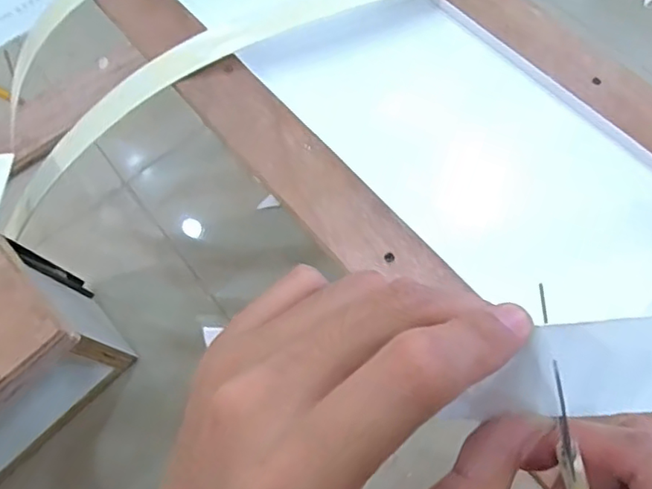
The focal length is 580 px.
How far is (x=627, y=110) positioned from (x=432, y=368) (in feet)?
1.09

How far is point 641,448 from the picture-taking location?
169 mm

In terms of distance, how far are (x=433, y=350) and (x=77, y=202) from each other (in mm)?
718

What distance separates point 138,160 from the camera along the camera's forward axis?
2.581 feet

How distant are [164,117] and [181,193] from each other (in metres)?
0.10

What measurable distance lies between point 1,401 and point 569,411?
366 millimetres

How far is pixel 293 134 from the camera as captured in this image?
1.334 ft

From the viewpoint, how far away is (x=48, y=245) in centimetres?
75.1

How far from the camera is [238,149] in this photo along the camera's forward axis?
0.41 m

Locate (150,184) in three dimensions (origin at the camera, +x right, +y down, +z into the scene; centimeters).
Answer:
(-22.4, -8.0, 79.6)

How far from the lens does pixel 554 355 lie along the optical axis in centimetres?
14.8

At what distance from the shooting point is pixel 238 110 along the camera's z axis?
1.390ft

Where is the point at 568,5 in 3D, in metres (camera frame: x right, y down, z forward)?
(0.346, -0.340, 0.766)

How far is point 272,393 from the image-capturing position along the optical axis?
142 millimetres

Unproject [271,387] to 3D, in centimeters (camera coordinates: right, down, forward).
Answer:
(-1.2, 3.4, 14.3)

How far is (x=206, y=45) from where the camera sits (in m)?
0.44
